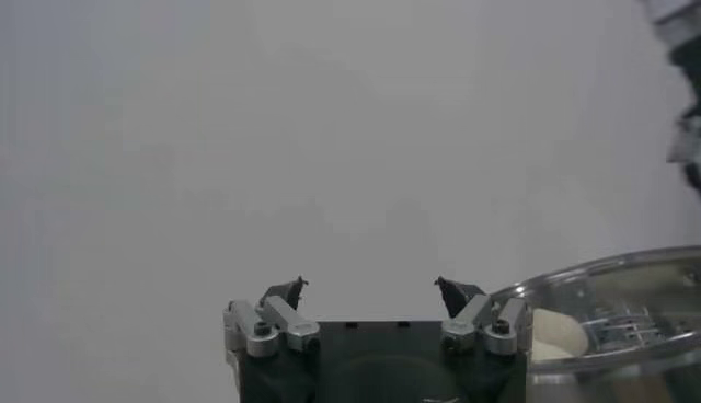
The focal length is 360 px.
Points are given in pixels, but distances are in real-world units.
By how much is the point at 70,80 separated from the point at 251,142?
0.348 metres

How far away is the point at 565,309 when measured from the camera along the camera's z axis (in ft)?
1.526

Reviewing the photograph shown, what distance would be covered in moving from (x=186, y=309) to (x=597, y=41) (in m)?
0.991

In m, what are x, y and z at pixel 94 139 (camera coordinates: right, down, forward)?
(-0.469, -0.115, 0.650)

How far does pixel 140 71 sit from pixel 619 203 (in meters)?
0.967

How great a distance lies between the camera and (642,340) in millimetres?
397

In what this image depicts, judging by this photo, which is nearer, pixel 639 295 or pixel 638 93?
pixel 639 295

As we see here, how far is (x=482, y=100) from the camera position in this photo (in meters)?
0.722

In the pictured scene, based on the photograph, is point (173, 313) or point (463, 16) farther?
point (463, 16)

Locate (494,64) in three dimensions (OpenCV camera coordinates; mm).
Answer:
(292, -285, 735)

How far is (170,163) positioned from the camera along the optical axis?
0.658 metres

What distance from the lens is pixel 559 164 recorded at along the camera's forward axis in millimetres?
718

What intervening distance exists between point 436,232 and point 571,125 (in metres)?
0.366

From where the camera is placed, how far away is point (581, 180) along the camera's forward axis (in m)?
0.718

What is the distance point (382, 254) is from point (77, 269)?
1.783 ft

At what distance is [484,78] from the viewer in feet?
2.389

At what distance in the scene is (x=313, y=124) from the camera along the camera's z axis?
0.687m

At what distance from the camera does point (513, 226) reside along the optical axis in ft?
2.267

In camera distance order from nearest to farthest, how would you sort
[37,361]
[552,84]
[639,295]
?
1. [639,295]
2. [37,361]
3. [552,84]

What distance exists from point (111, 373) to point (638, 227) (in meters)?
1.025

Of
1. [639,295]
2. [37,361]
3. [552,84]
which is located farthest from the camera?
[552,84]

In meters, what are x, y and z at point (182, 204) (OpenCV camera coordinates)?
(-0.309, 0.002, 0.653)
